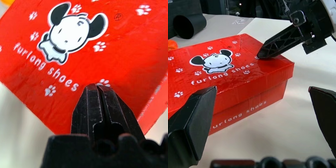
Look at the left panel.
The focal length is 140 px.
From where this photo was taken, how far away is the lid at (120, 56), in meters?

0.109

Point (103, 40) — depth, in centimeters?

11.7

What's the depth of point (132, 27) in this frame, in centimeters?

11.0

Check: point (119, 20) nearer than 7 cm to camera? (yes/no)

no

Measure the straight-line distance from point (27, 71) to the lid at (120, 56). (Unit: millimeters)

89

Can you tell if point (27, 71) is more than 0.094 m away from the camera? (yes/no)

yes

